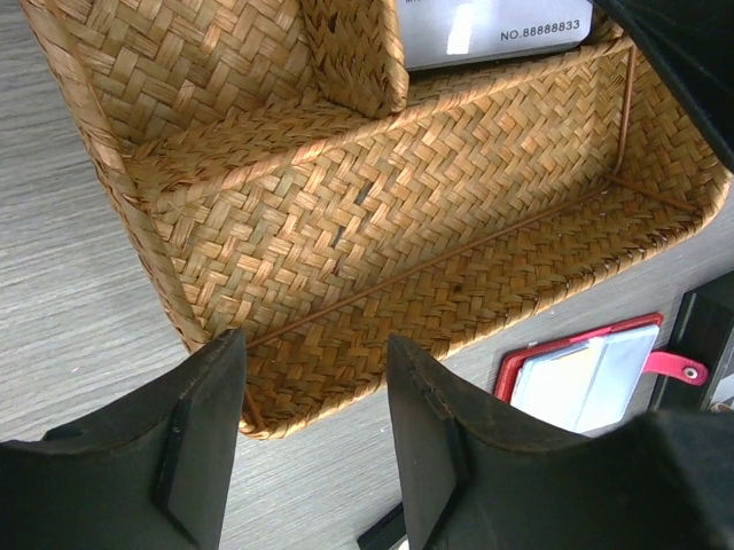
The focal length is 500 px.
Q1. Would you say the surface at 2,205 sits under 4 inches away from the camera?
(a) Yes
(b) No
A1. (b)

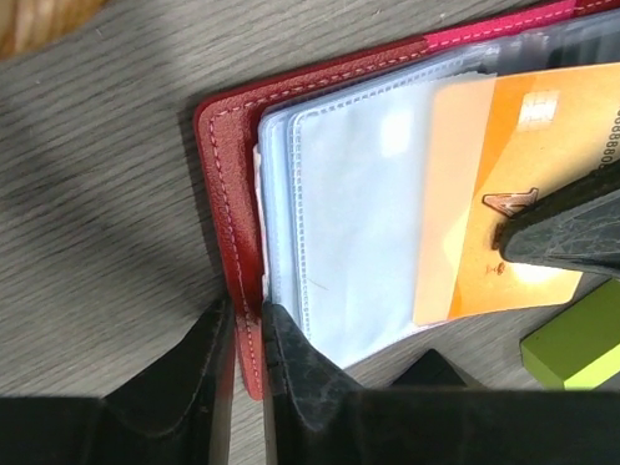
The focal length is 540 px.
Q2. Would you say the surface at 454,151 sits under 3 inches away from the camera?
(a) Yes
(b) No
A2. (b)

